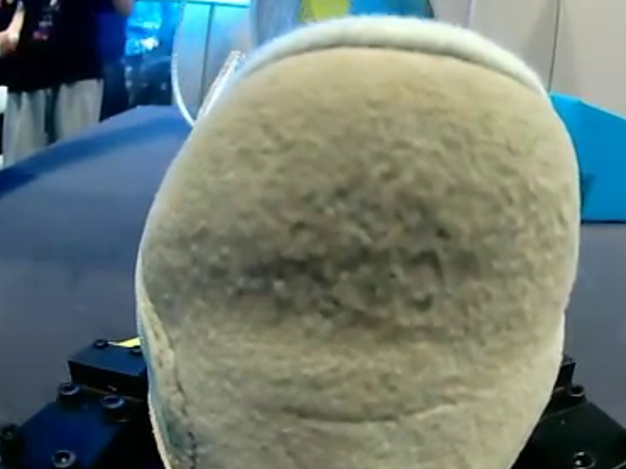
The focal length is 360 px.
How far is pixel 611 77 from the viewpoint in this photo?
4.613 ft

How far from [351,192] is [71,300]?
179mm

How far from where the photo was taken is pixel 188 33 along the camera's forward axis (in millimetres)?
1680

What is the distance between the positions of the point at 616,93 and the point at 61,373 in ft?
8.051

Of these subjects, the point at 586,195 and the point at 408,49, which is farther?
the point at 586,195

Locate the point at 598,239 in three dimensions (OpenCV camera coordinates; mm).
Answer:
(318, 16, 306)

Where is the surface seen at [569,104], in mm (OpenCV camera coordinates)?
(284, -136, 300)

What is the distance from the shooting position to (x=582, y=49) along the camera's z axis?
150.4 centimetres

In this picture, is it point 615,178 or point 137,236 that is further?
point 615,178

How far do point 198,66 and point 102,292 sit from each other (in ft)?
6.185

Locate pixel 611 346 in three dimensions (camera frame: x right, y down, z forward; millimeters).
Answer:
(183, 76, 156)

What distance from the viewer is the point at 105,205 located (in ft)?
0.858

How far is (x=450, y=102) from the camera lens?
0.043m

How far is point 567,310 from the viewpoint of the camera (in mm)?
192

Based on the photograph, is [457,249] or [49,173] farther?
[49,173]

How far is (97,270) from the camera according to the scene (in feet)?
0.609

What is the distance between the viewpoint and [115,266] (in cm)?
19.2

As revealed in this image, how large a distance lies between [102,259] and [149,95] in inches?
80.62

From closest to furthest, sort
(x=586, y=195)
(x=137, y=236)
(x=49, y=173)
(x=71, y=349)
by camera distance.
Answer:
(x=71, y=349) < (x=137, y=236) < (x=49, y=173) < (x=586, y=195)

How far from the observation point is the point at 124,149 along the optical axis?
41.2 cm

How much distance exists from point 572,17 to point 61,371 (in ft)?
8.547

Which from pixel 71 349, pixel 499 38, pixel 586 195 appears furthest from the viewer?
pixel 499 38
